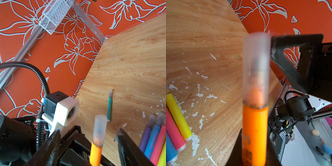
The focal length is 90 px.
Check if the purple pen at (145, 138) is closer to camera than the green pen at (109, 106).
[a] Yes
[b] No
a
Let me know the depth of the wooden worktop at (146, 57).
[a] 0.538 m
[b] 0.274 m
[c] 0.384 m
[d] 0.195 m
c
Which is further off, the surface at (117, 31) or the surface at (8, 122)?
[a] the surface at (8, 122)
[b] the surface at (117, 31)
b
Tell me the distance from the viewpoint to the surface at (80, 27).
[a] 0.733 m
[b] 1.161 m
a
